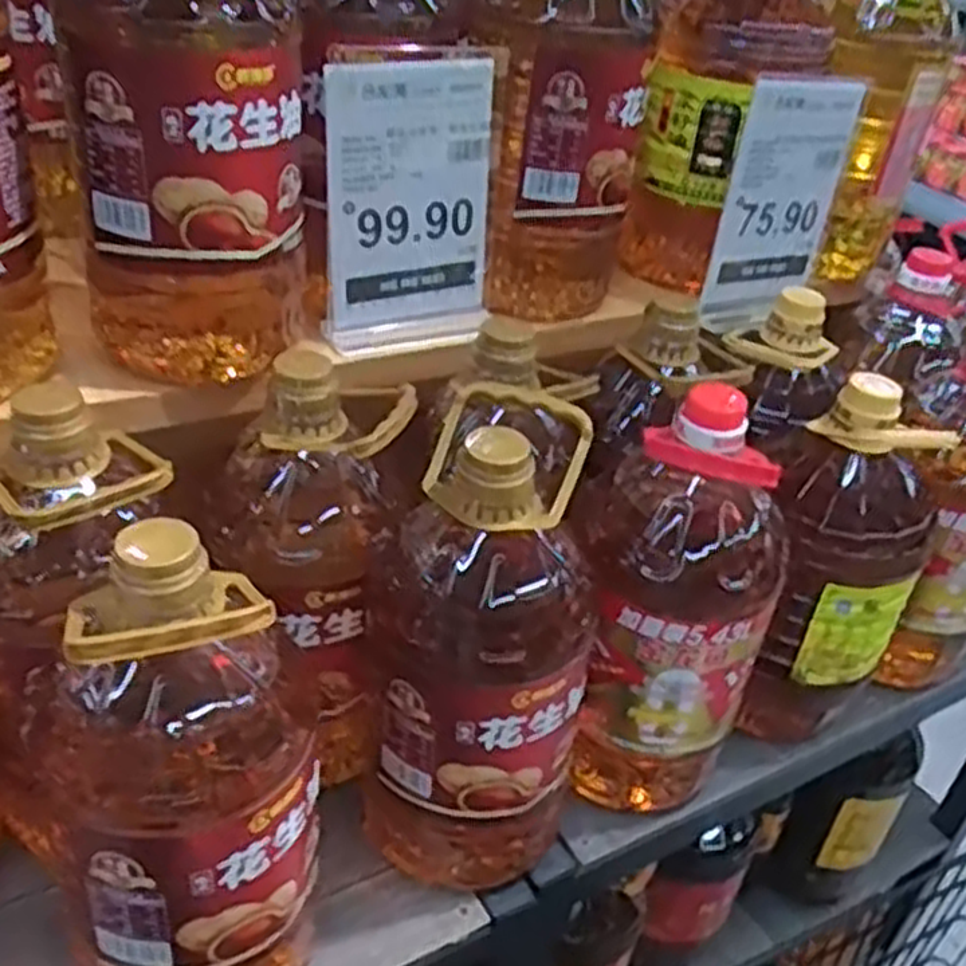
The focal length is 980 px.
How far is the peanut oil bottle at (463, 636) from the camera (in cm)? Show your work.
Edges: (489, 382), (473, 891)
Real span ≈ 35.5 cm
Span in pixels = √((489 − 473)² + (891 − 382)²) = 509 px
Depth = focal length × real span ÷ span in pixels = 980 × 35.5 ÷ 509 = 68.3 cm
